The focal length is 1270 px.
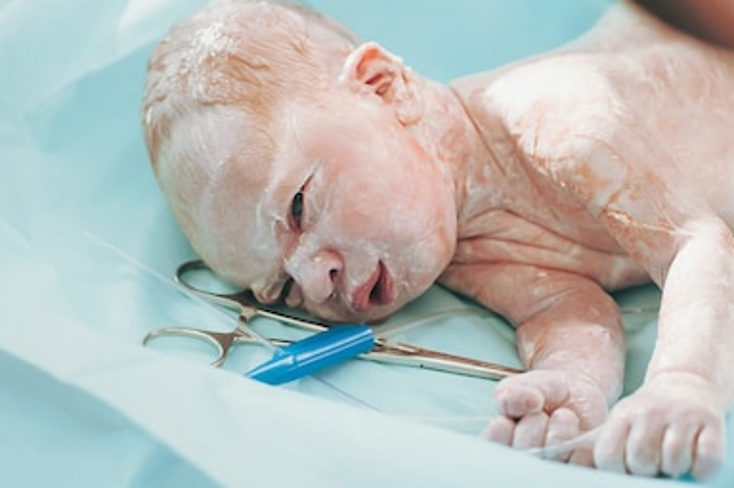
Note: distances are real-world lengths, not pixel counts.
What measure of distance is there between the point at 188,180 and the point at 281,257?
9 cm

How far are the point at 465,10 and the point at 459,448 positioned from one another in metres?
0.75

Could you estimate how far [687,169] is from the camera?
3.00 feet

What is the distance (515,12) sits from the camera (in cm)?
119

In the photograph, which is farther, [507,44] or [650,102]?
[507,44]

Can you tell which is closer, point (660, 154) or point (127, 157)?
point (660, 154)

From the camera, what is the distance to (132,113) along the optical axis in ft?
3.50

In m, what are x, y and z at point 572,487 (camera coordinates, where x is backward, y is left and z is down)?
(-0.48, -0.08, 0.09)

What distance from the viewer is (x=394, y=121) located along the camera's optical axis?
2.97 ft

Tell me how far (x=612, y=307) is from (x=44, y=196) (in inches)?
16.8

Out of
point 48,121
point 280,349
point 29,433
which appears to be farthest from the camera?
point 48,121

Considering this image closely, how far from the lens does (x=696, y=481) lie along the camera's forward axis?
60cm

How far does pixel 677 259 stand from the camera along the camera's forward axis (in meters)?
0.78

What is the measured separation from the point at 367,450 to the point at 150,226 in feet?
1.63

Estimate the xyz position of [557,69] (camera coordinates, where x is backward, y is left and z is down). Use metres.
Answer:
(-0.94, -0.14, -0.13)

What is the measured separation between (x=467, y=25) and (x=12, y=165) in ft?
1.47

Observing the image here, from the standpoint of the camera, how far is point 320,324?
894 mm

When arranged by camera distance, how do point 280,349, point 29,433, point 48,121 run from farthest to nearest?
1. point 48,121
2. point 280,349
3. point 29,433

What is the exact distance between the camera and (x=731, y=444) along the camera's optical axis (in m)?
0.65

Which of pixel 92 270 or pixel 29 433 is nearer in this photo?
pixel 29 433

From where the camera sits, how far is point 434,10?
1184mm

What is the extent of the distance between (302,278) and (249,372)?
0.08 metres

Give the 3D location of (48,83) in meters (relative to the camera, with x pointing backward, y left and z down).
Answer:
(-1.04, 0.26, -0.13)
